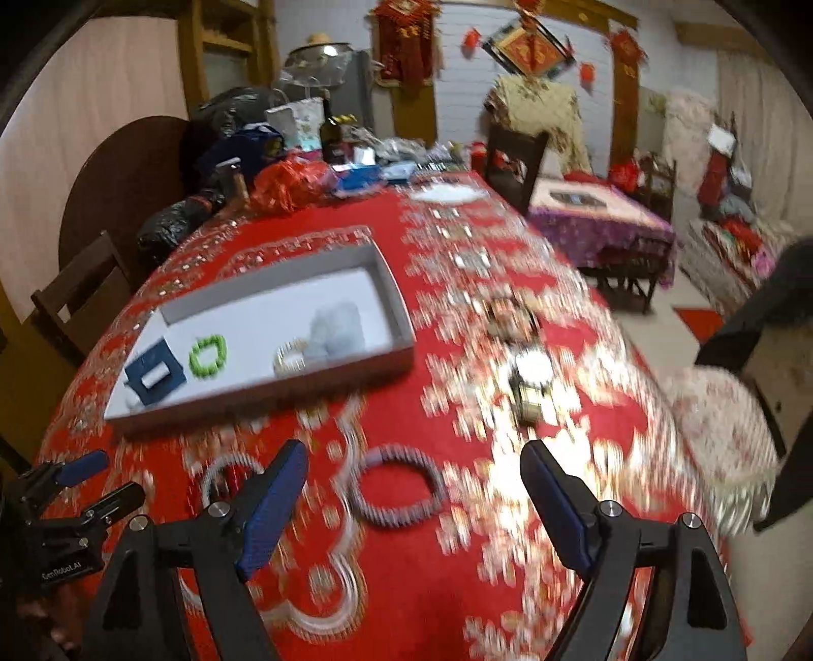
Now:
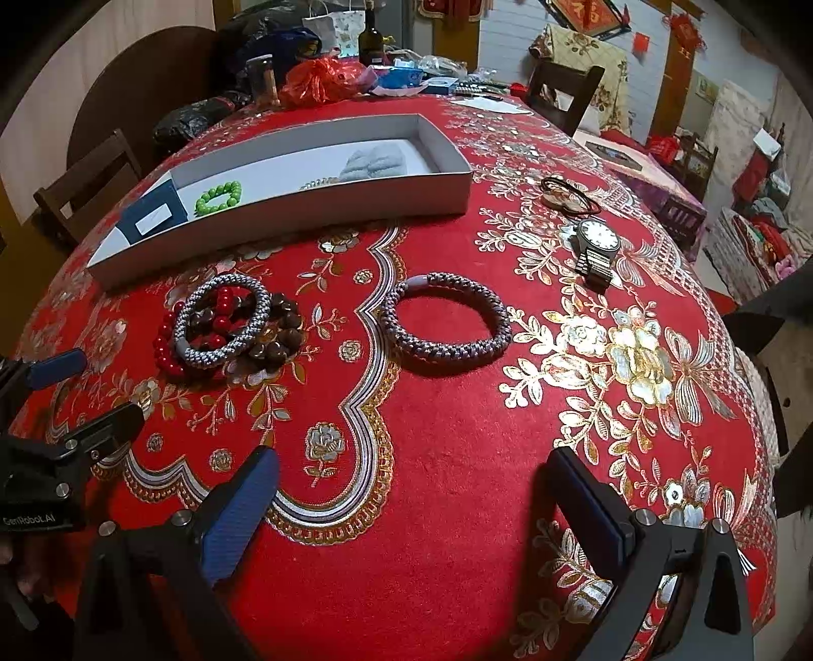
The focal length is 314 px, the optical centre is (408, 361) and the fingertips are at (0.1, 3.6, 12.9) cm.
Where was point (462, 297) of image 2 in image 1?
[409, 466]
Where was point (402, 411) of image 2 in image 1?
[370, 558]
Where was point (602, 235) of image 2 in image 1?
[537, 369]
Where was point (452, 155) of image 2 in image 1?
[401, 308]
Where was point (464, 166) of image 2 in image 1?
[409, 332]
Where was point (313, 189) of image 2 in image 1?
[285, 377]
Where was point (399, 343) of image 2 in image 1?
[364, 512]
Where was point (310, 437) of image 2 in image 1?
[312, 578]
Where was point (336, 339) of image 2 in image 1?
[320, 509]
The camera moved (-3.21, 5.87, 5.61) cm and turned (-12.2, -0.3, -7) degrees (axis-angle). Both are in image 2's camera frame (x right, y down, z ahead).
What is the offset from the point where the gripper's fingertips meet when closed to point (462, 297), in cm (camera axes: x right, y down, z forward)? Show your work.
In image 1: (409, 466)
Lens distortion: small
With the camera's turn undone = (409, 466) rotated by (12.2, 0.3, 7) degrees = (402, 395)
Shift in y = 395 - 297 = 98 px
Pixels from centre = 395 - 361 = 34 px
Depth = (focal length * move down - pixels from centre * move ahead) / shift = (314 * 5.87 - 34 * 5.61) / 98 = (1843.18 - 190.74) / 98 = 1652.44 / 98 = 16.9 cm
Right of the camera = (x - centre x) * depth / focal length = (462 - 408) * 16.9 / 314 = 2.9 cm
Down from the camera = (y - centre y) * depth / focal length = (297 - 361) * 16.9 / 314 = -3.4 cm
Offset = (right, down, depth) - fingertips = (2.9, -3.4, 16.9) - (0.1, 3.6, 12.9) = (2.8, -7.0, 4.0) cm
If I closed now, would that point be between the fingertips? no
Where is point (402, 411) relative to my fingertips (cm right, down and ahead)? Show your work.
In image 1: (370, 558)
Lens distortion: too large to triangulate
Depth ~ 12.7 cm
Right of the camera = (x - centre x) * depth / focal length = (402 - 408) * 12.7 / 314 = -0.2 cm
Down from the camera = (y - centre y) * depth / focal length = (411 - 361) * 12.7 / 314 = 2.0 cm
Offset = (right, down, depth) - fingertips = (-0.2, 2.0, 12.7) - (0.1, 3.6, 12.9) = (-0.3, -1.6, -0.2) cm
If I closed now, would that point be between the fingertips? maybe
